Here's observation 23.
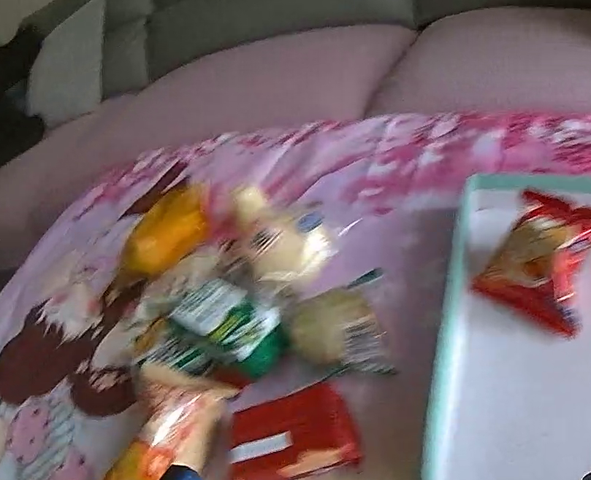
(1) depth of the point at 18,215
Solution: 37.7 in.
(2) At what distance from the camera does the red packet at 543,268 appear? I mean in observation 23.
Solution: 8.6 in.
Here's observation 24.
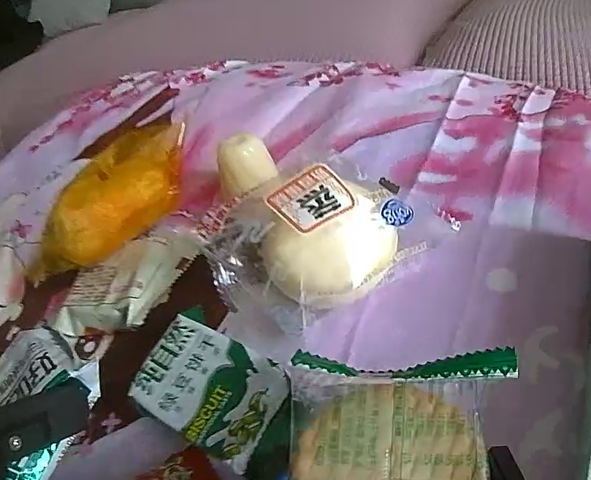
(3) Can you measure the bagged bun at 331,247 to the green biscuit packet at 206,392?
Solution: 2.7 in.
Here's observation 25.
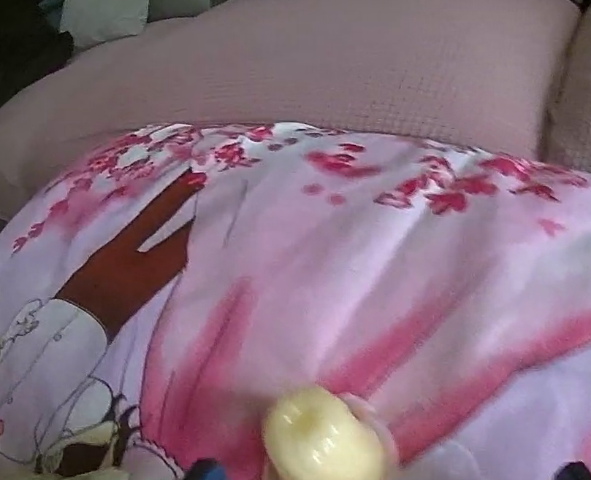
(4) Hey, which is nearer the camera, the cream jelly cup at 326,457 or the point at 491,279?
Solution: The cream jelly cup at 326,457.
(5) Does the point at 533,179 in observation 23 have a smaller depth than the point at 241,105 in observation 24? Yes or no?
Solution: Yes.
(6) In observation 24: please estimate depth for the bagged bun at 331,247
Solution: 6.5 in.
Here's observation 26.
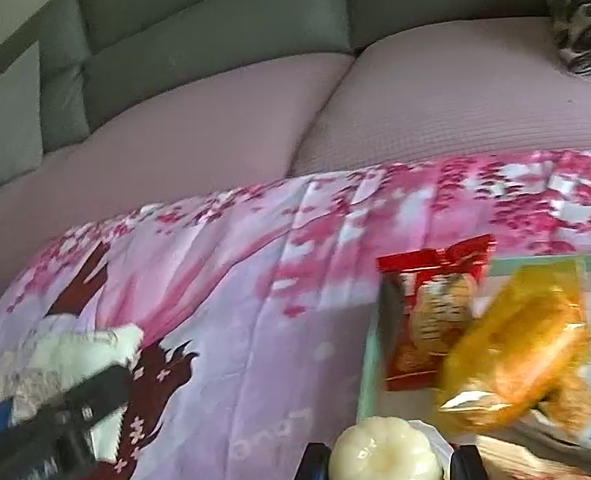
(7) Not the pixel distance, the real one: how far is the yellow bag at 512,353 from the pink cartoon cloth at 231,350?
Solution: 7.8 in.
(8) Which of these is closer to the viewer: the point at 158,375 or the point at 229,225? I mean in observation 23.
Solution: The point at 158,375.
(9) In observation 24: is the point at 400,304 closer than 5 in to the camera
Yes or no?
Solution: No.
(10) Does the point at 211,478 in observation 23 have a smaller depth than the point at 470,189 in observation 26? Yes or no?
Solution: Yes.
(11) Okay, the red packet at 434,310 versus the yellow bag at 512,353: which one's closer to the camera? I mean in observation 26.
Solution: The yellow bag.
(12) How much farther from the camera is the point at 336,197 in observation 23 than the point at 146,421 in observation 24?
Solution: 8.5 in.
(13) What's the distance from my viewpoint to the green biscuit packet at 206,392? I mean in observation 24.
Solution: 6.0 in.
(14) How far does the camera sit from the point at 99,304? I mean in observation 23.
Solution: 15.9 in.
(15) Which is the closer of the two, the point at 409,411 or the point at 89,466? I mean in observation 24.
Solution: The point at 409,411.
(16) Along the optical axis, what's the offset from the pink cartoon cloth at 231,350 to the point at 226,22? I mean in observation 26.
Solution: 26.3 in.
